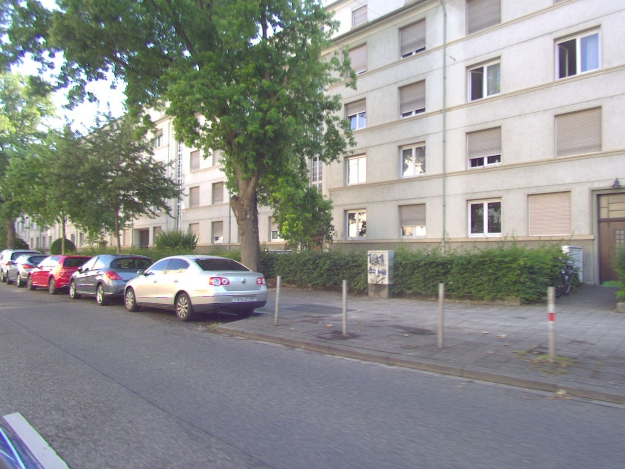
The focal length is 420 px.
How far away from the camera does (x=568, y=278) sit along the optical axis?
11.1m

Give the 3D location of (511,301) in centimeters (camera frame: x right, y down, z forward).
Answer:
(485, 158, 982)

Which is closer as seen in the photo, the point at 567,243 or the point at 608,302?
the point at 608,302

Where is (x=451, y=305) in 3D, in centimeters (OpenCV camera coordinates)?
(353, 174, 1030)

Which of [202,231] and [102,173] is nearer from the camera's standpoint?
[102,173]

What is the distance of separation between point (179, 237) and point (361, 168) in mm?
14573

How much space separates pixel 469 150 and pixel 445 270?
9390mm

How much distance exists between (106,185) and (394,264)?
17.1 m

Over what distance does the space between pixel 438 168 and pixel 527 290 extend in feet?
34.8

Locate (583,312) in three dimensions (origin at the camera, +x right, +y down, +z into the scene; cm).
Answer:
(578, 161, 847)

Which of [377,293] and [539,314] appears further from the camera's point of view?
[377,293]

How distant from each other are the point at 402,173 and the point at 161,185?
45.3ft

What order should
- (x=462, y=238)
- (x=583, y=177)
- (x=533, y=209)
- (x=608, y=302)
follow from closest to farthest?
(x=608, y=302) → (x=583, y=177) → (x=533, y=209) → (x=462, y=238)

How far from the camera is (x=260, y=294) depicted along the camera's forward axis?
30.8 feet

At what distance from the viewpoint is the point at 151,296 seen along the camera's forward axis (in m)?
10.2

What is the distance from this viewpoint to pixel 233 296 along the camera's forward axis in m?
8.84

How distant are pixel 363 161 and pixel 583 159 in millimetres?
11168

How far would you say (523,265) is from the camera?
31.9ft

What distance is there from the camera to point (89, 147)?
2607cm

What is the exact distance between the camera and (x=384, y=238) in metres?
21.5

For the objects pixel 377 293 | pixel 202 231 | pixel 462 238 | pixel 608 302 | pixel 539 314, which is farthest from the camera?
pixel 202 231

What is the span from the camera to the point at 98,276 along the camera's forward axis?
12606mm

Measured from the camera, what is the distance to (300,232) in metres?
16.0
